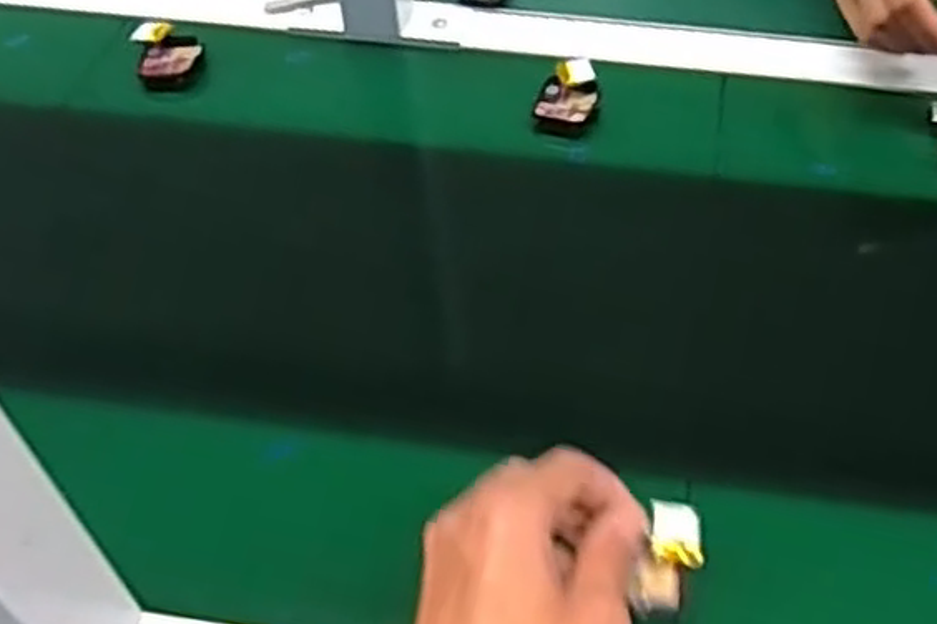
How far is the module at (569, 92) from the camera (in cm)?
65.2
